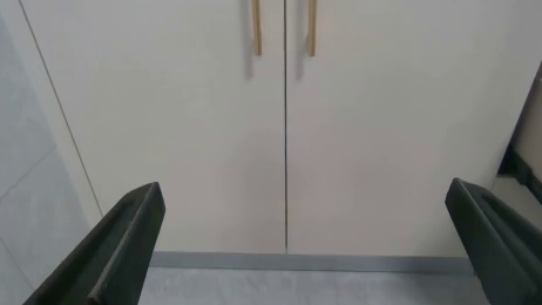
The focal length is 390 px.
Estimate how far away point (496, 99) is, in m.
0.66
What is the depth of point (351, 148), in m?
0.72
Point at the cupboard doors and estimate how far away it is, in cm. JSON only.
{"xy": [280, 112], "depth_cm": 68.0}
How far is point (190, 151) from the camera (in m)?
0.74
